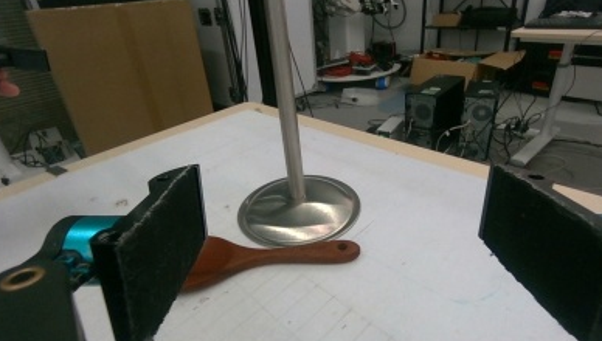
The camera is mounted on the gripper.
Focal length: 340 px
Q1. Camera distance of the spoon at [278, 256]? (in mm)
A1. Around 331mm.

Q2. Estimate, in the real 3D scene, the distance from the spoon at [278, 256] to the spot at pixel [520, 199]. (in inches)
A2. Around 10.8in.

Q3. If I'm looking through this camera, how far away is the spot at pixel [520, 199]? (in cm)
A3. Around 7.9cm.

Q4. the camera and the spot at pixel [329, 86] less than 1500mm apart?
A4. No.

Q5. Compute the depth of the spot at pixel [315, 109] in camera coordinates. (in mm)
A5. Around 2851mm.

